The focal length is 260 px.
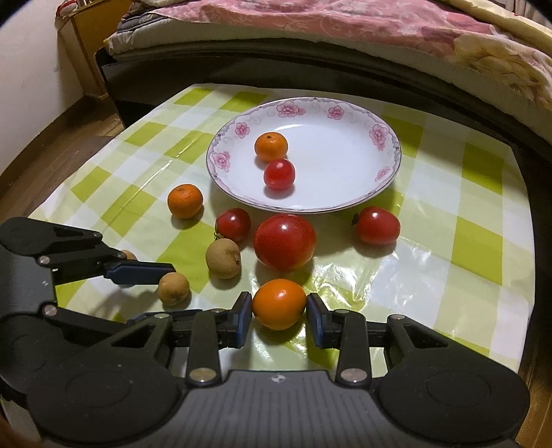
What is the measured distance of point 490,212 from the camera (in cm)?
18.9

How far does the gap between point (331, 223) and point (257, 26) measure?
29.4cm

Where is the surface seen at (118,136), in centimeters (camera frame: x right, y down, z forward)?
(-26.3, -17.0, 34.0)

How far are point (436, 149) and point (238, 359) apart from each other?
0.288 meters

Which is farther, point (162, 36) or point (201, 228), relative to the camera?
point (162, 36)

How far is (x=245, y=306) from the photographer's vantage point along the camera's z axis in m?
0.123

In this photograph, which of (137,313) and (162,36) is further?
(162,36)

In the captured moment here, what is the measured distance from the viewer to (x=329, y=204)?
209 millimetres

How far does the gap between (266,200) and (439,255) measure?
0.152 m

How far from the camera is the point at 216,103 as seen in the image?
346 millimetres

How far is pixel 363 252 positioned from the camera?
0.190 meters

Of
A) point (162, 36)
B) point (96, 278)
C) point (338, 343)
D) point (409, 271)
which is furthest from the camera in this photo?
point (162, 36)

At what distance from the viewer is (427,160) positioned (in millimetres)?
234

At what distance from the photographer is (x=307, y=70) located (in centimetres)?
29.4

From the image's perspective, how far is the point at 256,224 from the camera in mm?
215

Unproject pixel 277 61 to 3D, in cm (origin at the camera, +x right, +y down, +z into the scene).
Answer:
(-0.1, -25.6, 30.6)

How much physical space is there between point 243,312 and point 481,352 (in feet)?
0.563
